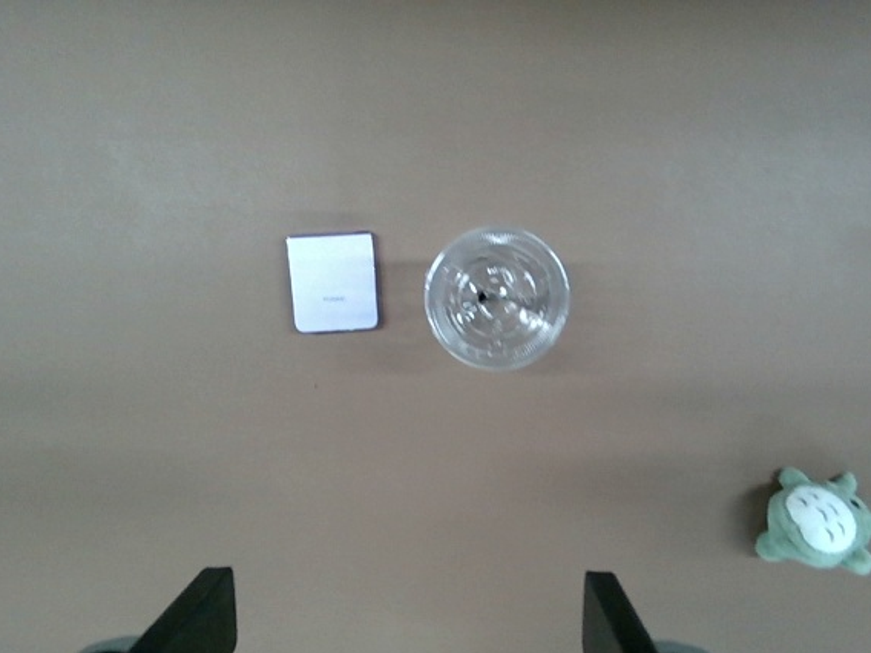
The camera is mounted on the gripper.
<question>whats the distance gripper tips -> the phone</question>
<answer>Distance is 40.8 centimetres.</answer>
